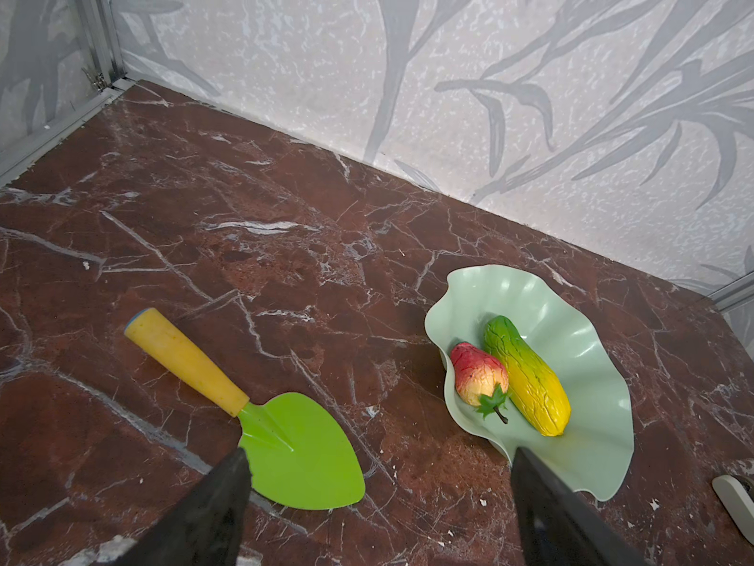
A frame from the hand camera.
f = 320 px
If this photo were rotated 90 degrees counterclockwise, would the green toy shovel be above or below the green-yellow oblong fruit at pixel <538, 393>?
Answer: below
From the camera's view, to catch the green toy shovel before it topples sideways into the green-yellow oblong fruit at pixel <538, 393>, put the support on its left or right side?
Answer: right
